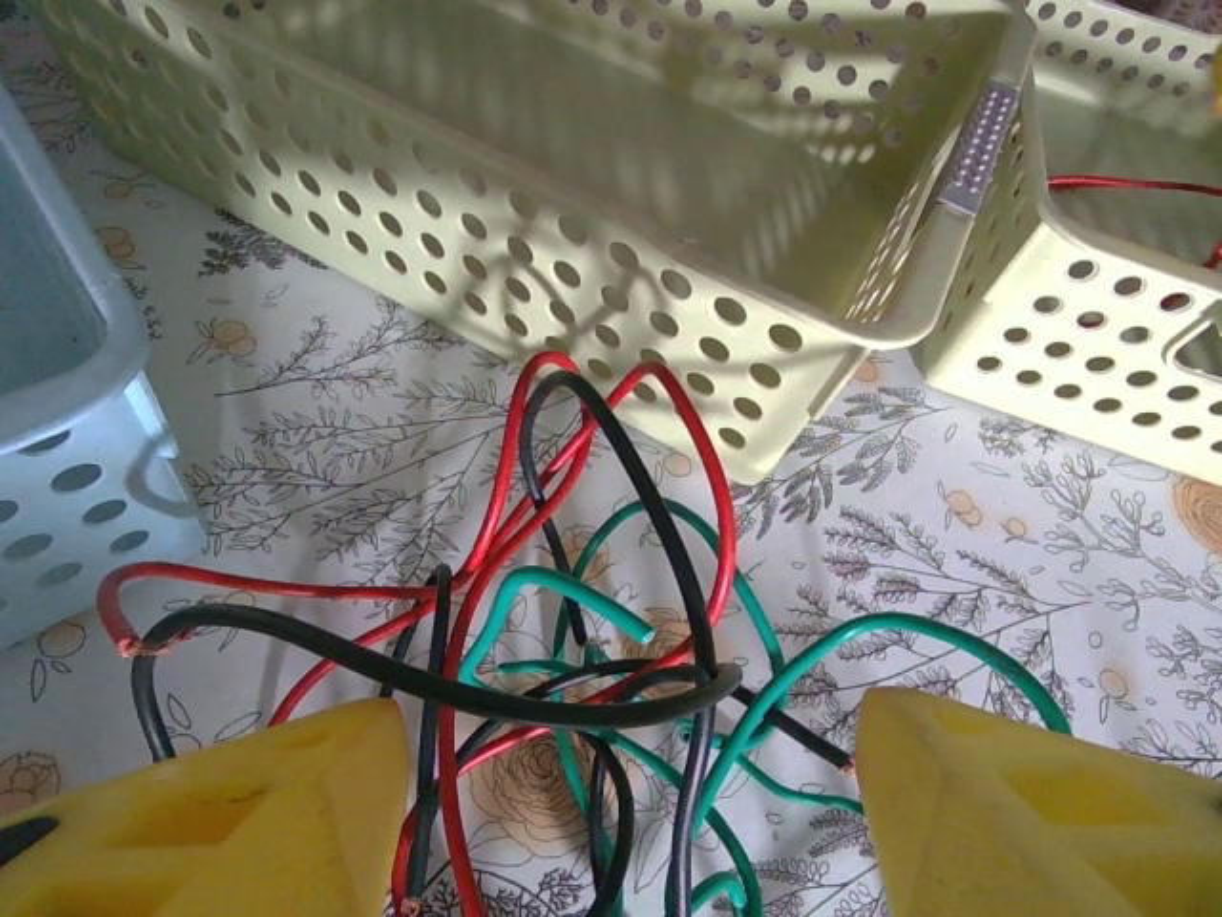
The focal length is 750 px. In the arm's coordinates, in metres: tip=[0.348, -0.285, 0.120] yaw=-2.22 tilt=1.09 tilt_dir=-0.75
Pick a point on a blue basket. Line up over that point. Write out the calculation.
Blue basket: pixel (96, 501)
Spot straight below the gripper: (551, 855)
Gap right in the image ~ -0.102 m
Gap up in the image ~ 0.055 m
Image right, in the arm's axes = (cos(yaw), sin(yaw)) = (cos(-2.22), sin(-2.22)) = (-0.605, -0.797)
Image up, in the arm's axes = (-sin(yaw), cos(yaw)) = (0.797, -0.605)
Move = gap right * image right + gap up * image up = -0.102 * (-0.605, -0.797) + 0.055 * (0.797, -0.605) = (0.106, 0.048) m
Target = tip + move = (0.348, -0.285) + (0.106, 0.048) = (0.454, -0.237) m
Distance to move = sqrt(0.106**2 + 0.048**2) = 0.116 m
Lined up to begin with (within 0.02 m)? 0.116 >= 0.02, so no
